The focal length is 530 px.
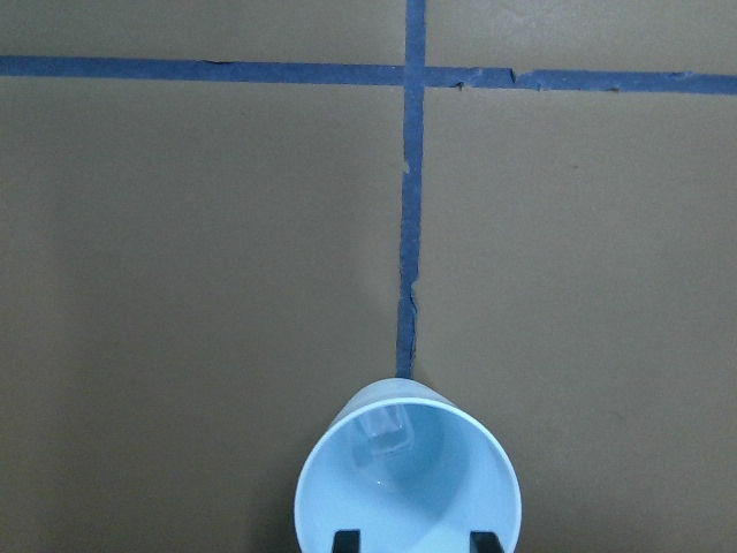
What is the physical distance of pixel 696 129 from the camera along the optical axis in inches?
10.29

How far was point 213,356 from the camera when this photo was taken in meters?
0.262

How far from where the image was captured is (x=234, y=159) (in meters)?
0.260

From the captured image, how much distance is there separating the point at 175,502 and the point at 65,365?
87mm

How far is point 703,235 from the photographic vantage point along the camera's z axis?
0.262 meters

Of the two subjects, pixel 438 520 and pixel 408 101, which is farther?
pixel 408 101

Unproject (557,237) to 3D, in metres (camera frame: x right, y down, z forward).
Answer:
(0.092, -0.018, 0.262)

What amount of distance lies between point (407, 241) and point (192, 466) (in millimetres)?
153

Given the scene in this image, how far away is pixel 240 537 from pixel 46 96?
9.30 inches

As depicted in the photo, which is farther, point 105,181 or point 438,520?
point 105,181

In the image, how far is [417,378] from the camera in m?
0.263

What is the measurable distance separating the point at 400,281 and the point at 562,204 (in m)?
0.088

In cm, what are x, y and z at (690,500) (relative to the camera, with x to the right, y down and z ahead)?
(16.0, 11.3, 26.4)

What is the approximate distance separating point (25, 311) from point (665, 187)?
0.320m

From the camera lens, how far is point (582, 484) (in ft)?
0.866

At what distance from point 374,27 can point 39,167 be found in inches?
6.98

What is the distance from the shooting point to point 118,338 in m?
0.261

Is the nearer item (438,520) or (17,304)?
(438,520)

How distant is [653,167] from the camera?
0.858ft

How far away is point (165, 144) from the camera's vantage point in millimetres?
260

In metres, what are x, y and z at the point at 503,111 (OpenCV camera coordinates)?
(0.065, -0.080, 0.261)
